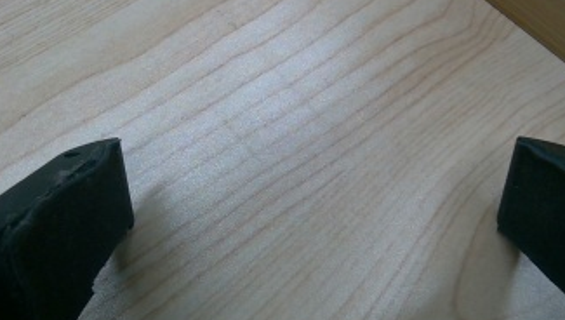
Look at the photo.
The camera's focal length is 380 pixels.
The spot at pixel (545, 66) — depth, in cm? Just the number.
11.1
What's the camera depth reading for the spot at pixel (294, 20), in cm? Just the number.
11.8
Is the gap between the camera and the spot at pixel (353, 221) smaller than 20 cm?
yes
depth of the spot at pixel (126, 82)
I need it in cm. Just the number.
11.0
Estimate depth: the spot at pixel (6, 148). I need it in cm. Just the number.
10.2
